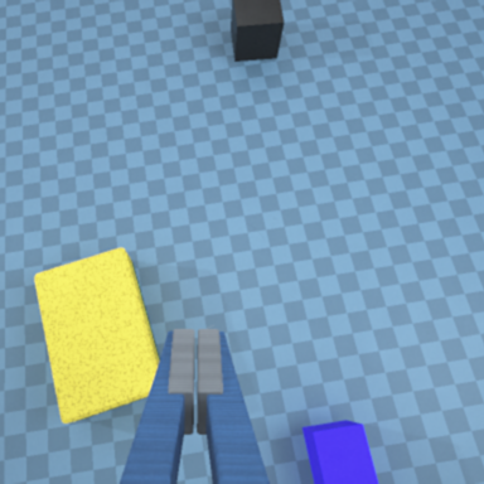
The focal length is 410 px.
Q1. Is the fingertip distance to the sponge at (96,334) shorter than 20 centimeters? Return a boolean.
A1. True

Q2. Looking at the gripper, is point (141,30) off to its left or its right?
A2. Left.

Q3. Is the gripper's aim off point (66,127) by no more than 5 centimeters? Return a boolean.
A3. False

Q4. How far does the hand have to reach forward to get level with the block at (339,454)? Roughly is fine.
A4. 2 centimeters.

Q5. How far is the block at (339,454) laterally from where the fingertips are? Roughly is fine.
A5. Right 8 centimeters.

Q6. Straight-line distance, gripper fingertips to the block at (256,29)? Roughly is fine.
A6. 26 centimeters.

